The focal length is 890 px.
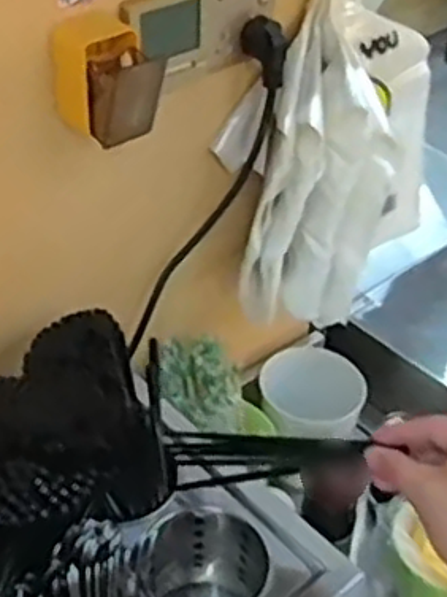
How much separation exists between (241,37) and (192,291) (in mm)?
416

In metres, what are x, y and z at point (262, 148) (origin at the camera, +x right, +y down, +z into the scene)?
(0.038, -0.145, 0.863)

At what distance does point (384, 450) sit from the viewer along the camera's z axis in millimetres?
651

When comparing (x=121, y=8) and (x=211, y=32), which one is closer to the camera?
(x=121, y=8)

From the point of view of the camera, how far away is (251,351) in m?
1.145

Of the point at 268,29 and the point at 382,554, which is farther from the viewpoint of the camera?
the point at 382,554

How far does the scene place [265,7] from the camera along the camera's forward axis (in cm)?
79.7

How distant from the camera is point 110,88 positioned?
0.652 meters

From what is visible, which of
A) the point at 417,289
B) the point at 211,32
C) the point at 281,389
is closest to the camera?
the point at 211,32

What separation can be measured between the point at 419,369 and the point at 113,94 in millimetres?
598

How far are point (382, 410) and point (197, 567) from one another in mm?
483

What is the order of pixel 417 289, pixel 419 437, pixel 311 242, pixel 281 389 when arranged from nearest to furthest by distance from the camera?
pixel 419 437
pixel 311 242
pixel 281 389
pixel 417 289

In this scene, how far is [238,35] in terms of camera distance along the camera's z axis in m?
0.792

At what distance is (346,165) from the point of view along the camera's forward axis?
2.766 ft

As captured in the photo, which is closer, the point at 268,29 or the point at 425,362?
the point at 268,29

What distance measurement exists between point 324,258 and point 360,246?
0.048 meters

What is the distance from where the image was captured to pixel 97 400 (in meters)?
0.727

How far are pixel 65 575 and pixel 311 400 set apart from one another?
0.445 metres

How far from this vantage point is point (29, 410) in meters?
0.687

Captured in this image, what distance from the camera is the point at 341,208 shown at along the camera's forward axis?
87.3 centimetres

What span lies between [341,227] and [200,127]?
172mm

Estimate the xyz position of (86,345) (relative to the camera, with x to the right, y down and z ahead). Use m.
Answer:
(-0.113, 0.038, 0.743)

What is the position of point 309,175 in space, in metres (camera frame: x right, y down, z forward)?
(0.081, -0.116, 0.844)
